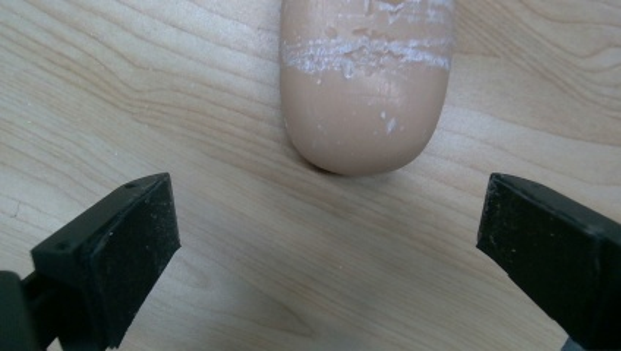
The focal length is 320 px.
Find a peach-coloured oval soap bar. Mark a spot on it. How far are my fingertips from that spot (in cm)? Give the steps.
Where the fingertips would meet: pixel (335, 193), depth ≈ 11.2 cm
Peach-coloured oval soap bar: pixel (365, 47), depth ≈ 9.6 cm
Forward = object depth - fingertip depth = 9.6 - 11.2 = -1.6 cm
Right of the fingertips ≈ 0.8 cm
Down from the fingertips ≈ -4.5 cm
Total distance = sqrt(forward^2 + right^2 + down^2) = sqrt((-1.6)^2 + 0.8^2 + (-4.5)^2) = 4.8 cm
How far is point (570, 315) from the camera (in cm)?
6.6
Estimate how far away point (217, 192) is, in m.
0.125
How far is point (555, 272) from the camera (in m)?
0.069
